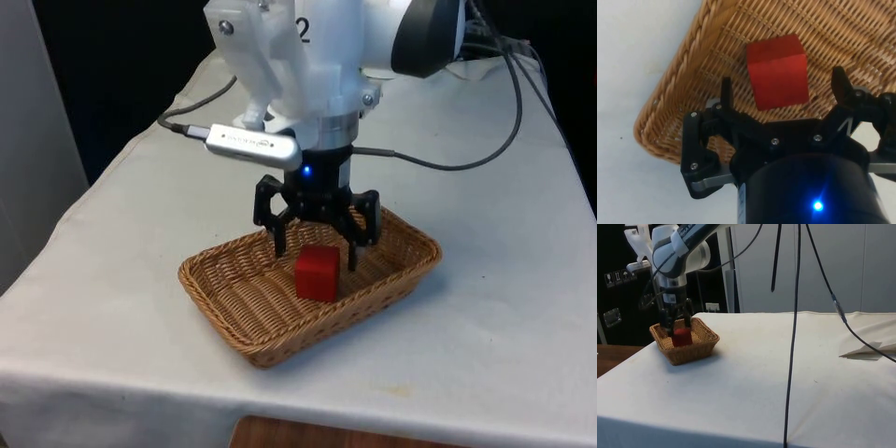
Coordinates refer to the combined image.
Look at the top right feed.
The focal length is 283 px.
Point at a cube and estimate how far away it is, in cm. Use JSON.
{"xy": [777, 71], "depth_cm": 23.8}
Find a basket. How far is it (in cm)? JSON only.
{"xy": [676, 84], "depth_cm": 25.5}
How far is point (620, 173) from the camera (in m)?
0.410
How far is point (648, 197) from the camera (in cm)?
44.5
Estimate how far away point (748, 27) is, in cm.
27.3
